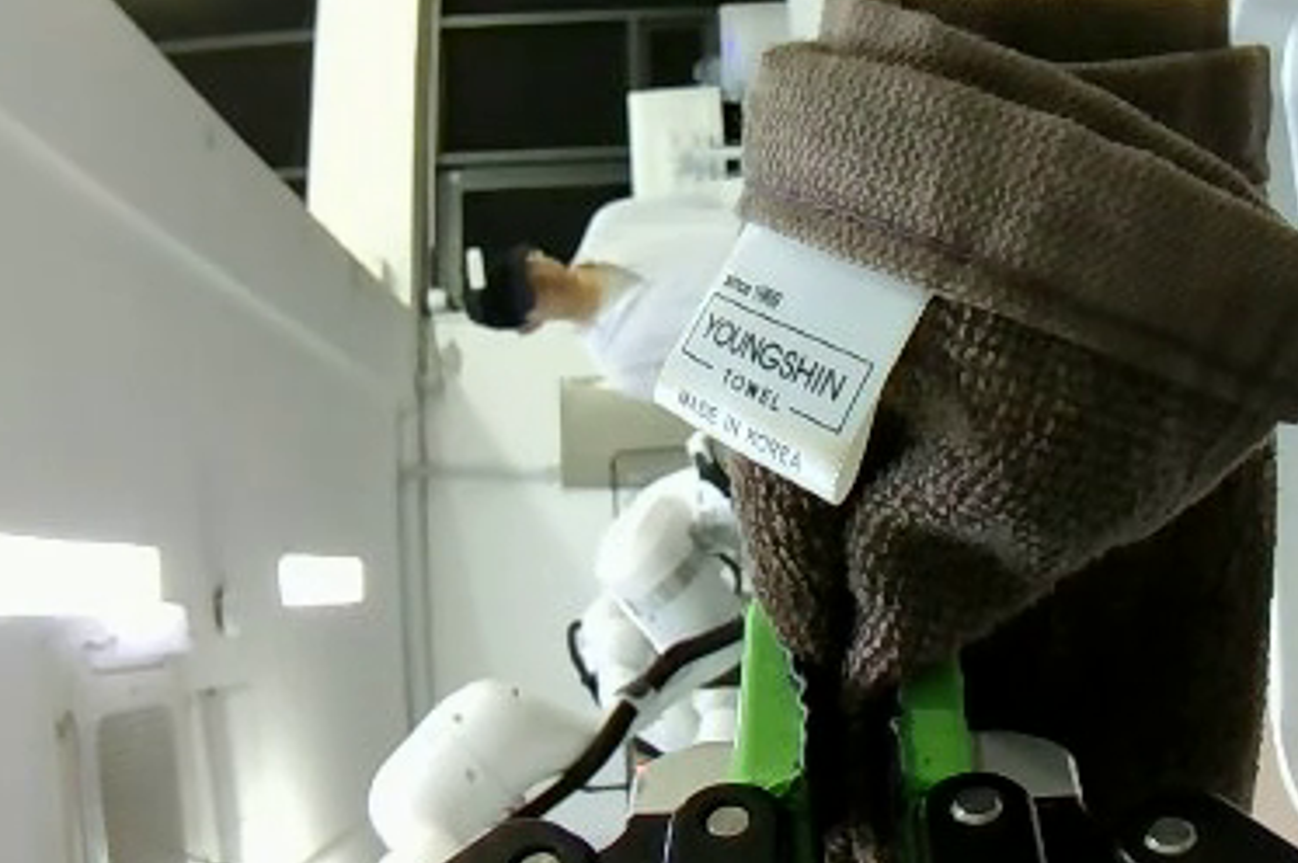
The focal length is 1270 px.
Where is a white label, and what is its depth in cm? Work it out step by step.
Position in the image: (784, 360)
Edge pixels: (743, 454), (841, 258)
Size in pixels = √((841 - 743)² + (454 - 258)²) = 219 px
True size ≈ 2.0 cm
Depth = focal length · true size / size in pixels = 1270 · 2.0 / 219 = 11.6 cm
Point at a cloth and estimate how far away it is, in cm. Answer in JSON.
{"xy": [1049, 158], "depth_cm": 10.3}
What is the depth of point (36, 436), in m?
2.502
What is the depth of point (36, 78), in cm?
257.4
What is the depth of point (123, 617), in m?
2.811
